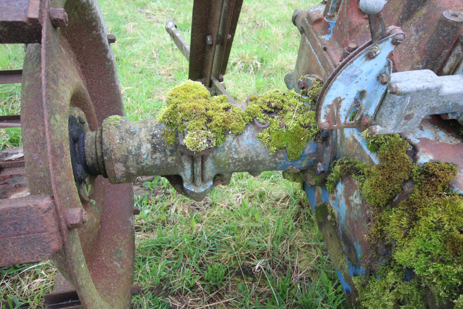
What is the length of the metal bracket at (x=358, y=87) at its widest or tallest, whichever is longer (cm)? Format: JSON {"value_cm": 24.0}
